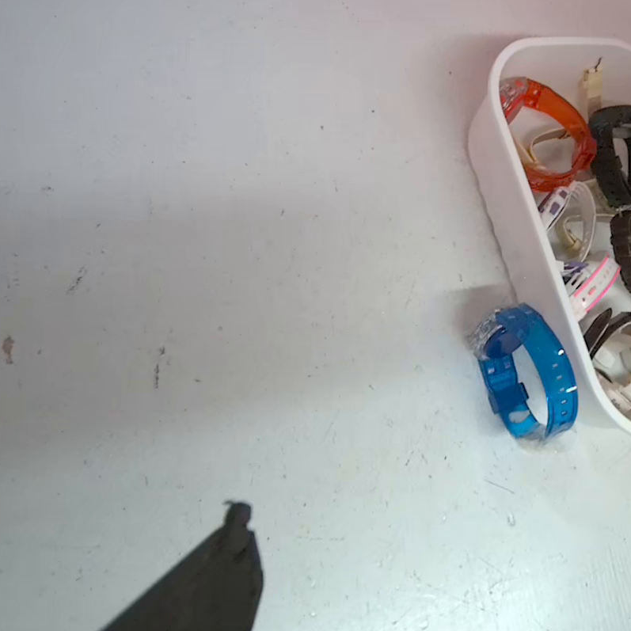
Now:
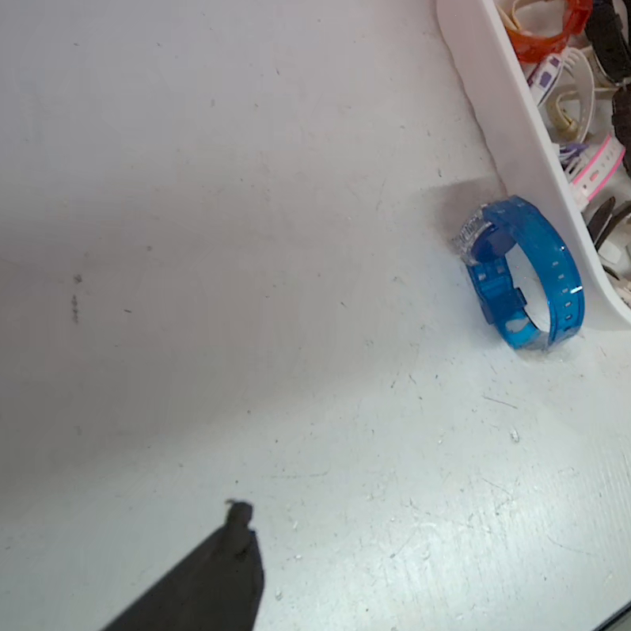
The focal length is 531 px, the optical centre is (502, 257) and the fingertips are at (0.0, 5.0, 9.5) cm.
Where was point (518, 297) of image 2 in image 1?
[521, 391]
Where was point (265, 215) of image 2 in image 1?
[315, 306]
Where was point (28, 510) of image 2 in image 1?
[98, 546]
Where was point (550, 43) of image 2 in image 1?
[560, 178]
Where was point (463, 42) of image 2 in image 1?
[487, 170]
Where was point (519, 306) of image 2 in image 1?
[521, 399]
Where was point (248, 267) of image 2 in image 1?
[296, 350]
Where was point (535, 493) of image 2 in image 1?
[526, 576]
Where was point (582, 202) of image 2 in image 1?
[580, 312]
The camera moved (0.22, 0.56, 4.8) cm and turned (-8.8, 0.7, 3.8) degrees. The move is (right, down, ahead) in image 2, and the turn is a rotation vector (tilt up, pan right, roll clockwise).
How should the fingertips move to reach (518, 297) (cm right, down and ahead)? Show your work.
In image 1: (521, 391)
Lens distortion: small
With the camera's turn undone = (521, 391) rotated by (8.8, -0.7, -3.8) degrees = (520, 306)
Shift in y = 306 − 297 = 9 px, too small to triangulate
Depth by eye ≈ 27.6 cm
Right of the camera ≈ 0.8 cm
Down from the camera ≈ 1.9 cm
From the fingertips = (right, down, depth) − fingertips = (0.8, 1.9, 27.6) − (0.0, 5.0, 9.5) = (0.8, -3.1, 18.1) cm
Would closing now pinch that exact spot? no
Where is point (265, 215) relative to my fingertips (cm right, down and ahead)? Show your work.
In image 1: (315, 306)
Lens distortion: small
With the camera's turn undone = (315, 306) rotated by (8.8, -0.7, -3.8) degrees = (309, 237)
Shift in x = 309 − 265 = 44 px
Pixels from centre = 309 − 502 = -193 px
Depth = (focal length × move right − pixels from centre × move ahead) / shift = (531 × 0.22 − (-193) × 4.8) / 44 = (116.82 − (-926.4)) / 44 = 1043.22 / 44 = 23.7 cm
Right of the camera ≈ -10.5 cm
Down from the camera ≈ -1.7 cm
From the fingertips = (right, down, depth) − fingertips = (-10.5, -1.7, 23.7) − (0.0, 5.0, 9.5) = (-10.5, -6.7, 14.2) cm
Would closing now pinch that exact spot? no
